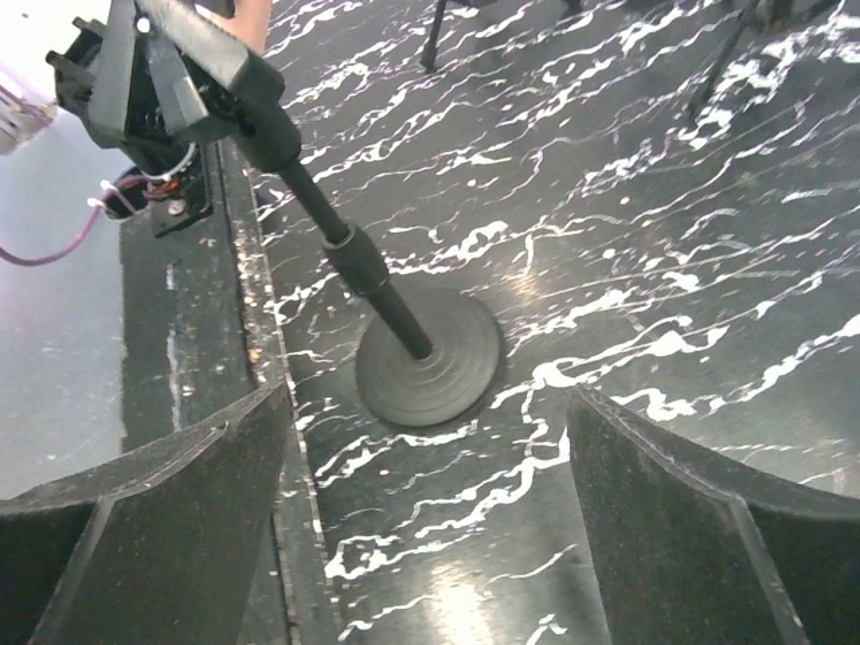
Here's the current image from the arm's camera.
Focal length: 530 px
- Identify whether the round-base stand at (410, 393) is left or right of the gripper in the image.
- To reach the round-base stand at (410, 393), the hand has to go left.
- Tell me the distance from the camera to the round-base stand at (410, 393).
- The distance from the camera to the round-base stand at (410, 393) is 35.6 centimeters.
